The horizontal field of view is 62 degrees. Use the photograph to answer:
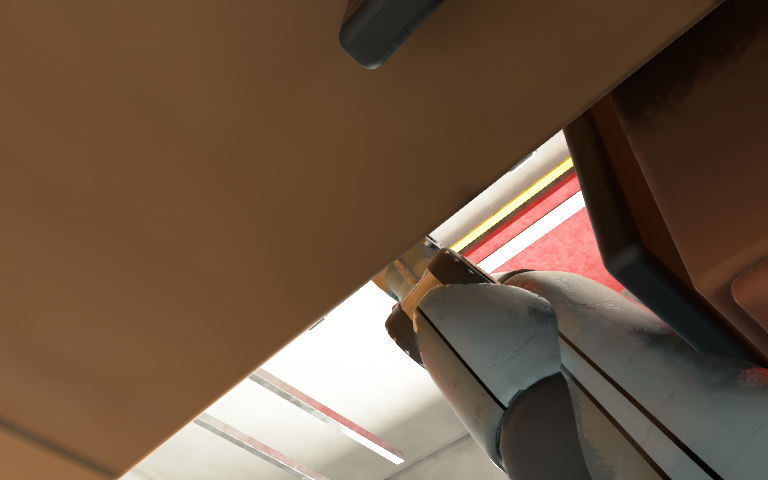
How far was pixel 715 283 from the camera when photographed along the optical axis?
0.07m

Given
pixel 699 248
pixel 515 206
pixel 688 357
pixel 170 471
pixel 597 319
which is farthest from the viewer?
pixel 170 471

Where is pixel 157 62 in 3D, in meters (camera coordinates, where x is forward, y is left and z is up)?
(0.082, 0.029, 0.023)

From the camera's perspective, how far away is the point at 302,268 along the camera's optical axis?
0.10m

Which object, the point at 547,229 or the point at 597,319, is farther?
the point at 547,229

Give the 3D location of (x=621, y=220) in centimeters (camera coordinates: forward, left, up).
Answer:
(8.5, -3.2, 0.3)

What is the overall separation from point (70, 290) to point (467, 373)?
0.233ft

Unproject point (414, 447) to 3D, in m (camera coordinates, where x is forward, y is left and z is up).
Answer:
(5.390, -0.257, -1.748)

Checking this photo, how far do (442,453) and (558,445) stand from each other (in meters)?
5.53

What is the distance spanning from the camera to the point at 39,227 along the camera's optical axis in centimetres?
10.0

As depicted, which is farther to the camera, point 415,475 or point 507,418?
point 415,475

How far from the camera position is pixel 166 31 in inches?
3.10

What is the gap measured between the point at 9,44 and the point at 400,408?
16.984 feet

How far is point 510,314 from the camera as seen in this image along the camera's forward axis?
0.12 m

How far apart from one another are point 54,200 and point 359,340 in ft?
15.02

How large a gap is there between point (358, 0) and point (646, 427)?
61mm

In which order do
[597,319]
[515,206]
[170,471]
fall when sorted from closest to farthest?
[597,319]
[515,206]
[170,471]

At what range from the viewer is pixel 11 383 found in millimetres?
126

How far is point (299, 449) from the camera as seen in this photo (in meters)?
5.53

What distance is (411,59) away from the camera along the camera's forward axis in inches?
3.11

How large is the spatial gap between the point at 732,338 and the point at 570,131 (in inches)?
1.61

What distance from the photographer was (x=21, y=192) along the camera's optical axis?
96mm

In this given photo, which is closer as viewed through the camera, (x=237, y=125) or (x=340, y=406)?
(x=237, y=125)
